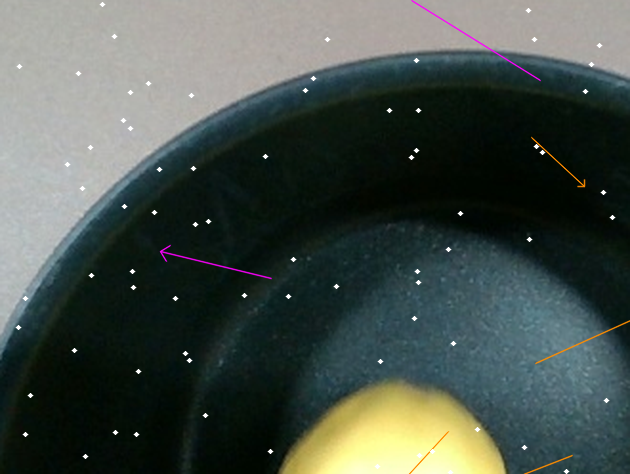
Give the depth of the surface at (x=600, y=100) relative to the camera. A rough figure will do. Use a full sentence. From the lens, the surface at (x=600, y=100) is about 122 mm away.
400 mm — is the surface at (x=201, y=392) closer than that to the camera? Yes
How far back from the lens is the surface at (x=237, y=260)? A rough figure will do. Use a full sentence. Looking through the camera, the surface at (x=237, y=260) is about 199 mm away.
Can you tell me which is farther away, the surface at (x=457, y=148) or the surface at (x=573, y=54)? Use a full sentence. Looking at the surface at (x=457, y=148) and the surface at (x=573, y=54), the one further back is the surface at (x=573, y=54).
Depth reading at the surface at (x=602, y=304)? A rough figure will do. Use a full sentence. From the lens, the surface at (x=602, y=304) is about 196 mm away.
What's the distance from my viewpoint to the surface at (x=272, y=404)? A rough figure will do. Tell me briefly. The surface at (x=272, y=404) sits 212 mm from the camera.
